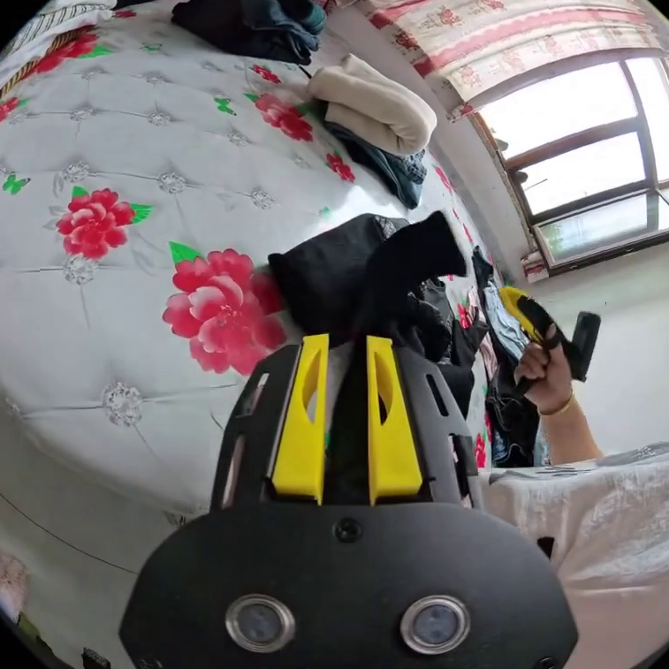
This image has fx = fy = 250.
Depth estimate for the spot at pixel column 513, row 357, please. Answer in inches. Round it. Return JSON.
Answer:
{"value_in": 32}
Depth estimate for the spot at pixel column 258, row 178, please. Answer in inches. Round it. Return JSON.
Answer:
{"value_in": 12}
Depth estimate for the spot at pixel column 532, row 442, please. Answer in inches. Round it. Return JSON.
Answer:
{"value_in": 26}
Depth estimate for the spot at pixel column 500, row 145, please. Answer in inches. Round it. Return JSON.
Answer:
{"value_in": 50}
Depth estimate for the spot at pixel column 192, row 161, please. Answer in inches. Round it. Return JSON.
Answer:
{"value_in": 9}
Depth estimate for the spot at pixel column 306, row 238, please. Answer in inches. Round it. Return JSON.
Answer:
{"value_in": 13}
